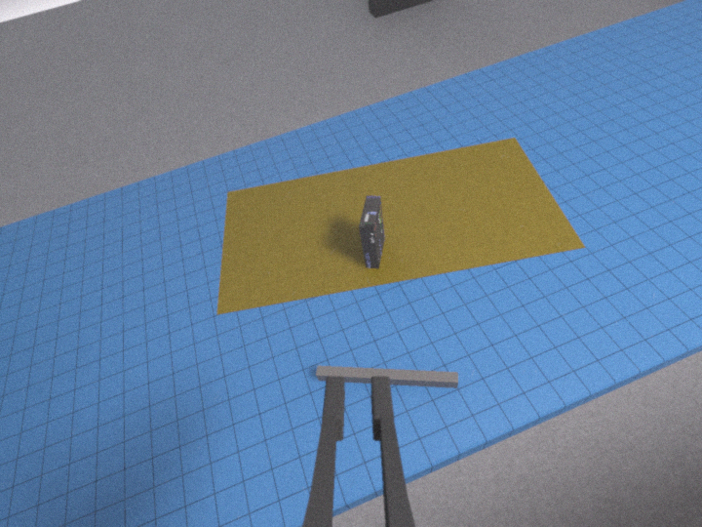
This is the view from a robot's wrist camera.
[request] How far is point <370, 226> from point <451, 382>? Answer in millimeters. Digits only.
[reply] 164
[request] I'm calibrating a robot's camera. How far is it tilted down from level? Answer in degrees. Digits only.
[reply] 51
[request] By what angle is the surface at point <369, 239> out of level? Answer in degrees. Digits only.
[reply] 90
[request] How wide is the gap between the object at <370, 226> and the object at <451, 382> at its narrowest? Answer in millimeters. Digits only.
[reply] 123
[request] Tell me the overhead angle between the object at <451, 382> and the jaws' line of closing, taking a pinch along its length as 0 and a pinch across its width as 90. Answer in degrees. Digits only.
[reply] 6
